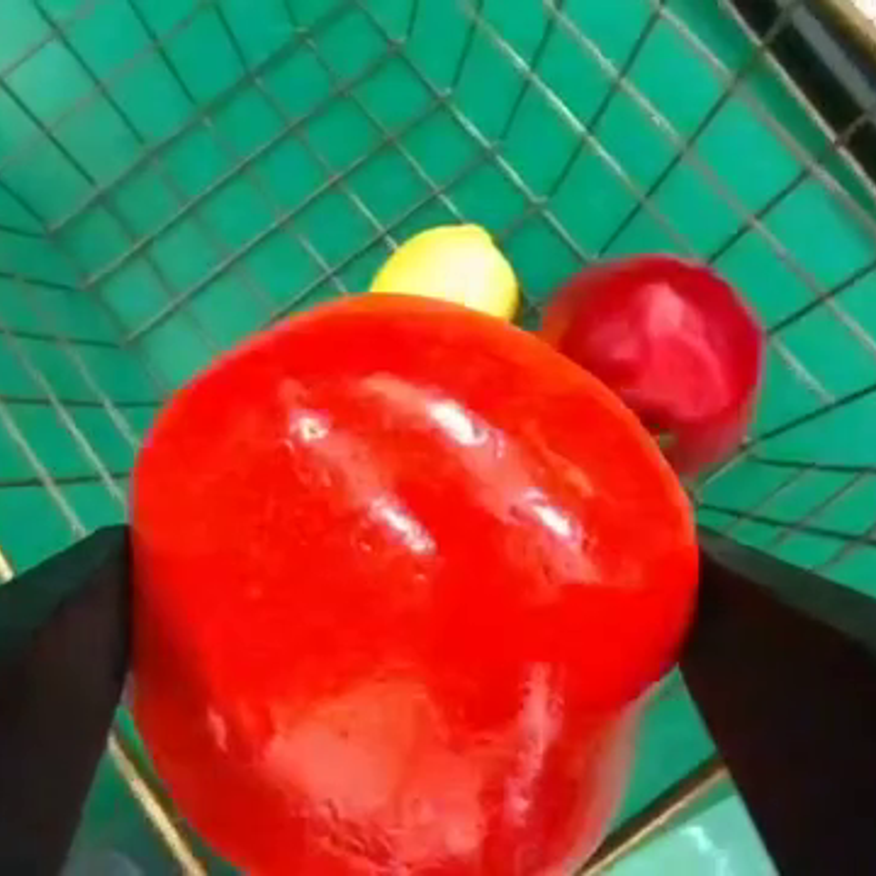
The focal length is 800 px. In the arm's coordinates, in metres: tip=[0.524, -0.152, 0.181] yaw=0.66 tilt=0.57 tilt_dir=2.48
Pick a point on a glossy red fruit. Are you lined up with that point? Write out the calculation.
Glossy red fruit: at (407, 573)
Spot straight below the gripper: (423, 572)
Gap right in the image ~ 0.000 m
Gap up in the image ~ 0.000 m
Image right, in the arm's axes = (cos(yaw), sin(yaw)) = (cos(0.66), sin(0.66)) = (0.790, 0.613)
Image up, in the arm's axes = (-sin(yaw), cos(yaw)) = (-0.613, 0.790)
Move = gap right * image right + gap up * image up = 0.000 * (0.790, 0.613) + 0.000 * (-0.613, 0.790) = (0.000, 0.000) m
Target = tip + move = (0.524, -0.152) + (0.000, 0.000) = (0.524, -0.152) m
Length of the move = sqrt(0.000**2 + 0.000**2) = 0.000 m
Lined up (within 0.02 m)? 0.000 < 0.02, so yes
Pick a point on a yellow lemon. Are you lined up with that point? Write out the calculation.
Yellow lemon: at (448, 268)
Spot straight below the gripper: (423, 572)
Gap right in the image ~ 0.001 m
Gap up in the image ~ 0.096 m
Image right, in the arm's axes = (cos(yaw), sin(yaw)) = (cos(0.66), sin(0.66)) = (0.790, 0.613)
Image up, in the arm's axes = (-sin(yaw), cos(yaw)) = (-0.613, 0.790)
Move = gap right * image right + gap up * image up = 0.001 * (0.790, 0.613) + 0.096 * (-0.613, 0.790) = (-0.058, 0.076) m
Target = tip + move = (0.524, -0.152) + (-0.058, 0.076) = (0.466, -0.076) m
Length of the move = sqrt((-0.058)**2 + 0.076**2) = 0.096 m
Lined up (within 0.02 m)? 0.096 >= 0.02, so no
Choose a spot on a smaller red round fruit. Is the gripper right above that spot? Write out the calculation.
Smaller red round fruit: at (658, 346)
Spot straight below the gripper: (423, 572)
Gap right in the image ~ 0.058 m
Gap up in the image ~ 0.063 m
Image right, in the arm's axes = (cos(yaw), sin(yaw)) = (cos(0.66), sin(0.66)) = (0.790, 0.613)
Image up, in the arm's axes = (-sin(yaw), cos(yaw)) = (-0.613, 0.790)
Move = gap right * image right + gap up * image up = 0.058 * (0.790, 0.613) + 0.063 * (-0.613, 0.790) = (0.007, 0.085) m
Target = tip + move = (0.524, -0.152) + (0.007, 0.085) = (0.531, -0.067) m
Length of the move = sqrt(0.007**2 + 0.085**2) = 0.085 m
Lined up (within 0.02 m)? 0.085 >= 0.02, so no
